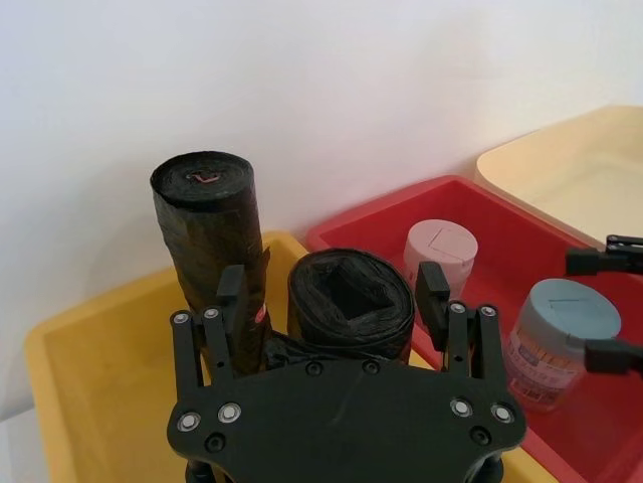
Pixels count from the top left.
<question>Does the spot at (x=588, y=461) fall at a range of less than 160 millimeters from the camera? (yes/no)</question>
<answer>no</answer>
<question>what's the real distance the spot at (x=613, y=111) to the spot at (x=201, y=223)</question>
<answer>602 millimeters</answer>
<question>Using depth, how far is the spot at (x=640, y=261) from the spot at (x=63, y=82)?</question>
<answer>309 millimeters</answer>
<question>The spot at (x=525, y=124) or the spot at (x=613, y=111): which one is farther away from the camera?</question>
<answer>the spot at (x=613, y=111)</answer>
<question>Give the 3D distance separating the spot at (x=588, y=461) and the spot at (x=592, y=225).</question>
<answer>302 millimeters</answer>
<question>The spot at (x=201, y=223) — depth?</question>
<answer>176 millimeters</answer>
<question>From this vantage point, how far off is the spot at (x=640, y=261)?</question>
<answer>218 millimeters</answer>
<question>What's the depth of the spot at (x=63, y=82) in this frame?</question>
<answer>179 millimeters</answer>
